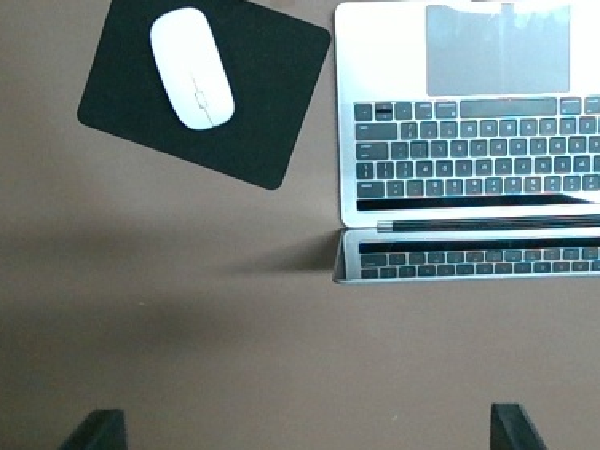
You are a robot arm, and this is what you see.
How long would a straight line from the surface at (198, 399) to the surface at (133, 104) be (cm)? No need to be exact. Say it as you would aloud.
Thirty centimetres.
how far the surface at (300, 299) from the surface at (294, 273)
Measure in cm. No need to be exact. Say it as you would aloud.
Three centimetres.
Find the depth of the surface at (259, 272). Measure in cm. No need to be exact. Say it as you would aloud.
Sixty-two centimetres.
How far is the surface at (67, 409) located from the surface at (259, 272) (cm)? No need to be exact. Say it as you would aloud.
Twenty-five centimetres.
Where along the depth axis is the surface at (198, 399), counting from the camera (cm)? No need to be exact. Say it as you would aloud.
Sixty-six centimetres.
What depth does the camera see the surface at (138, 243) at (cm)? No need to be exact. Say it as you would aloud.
Sixty-three centimetres.
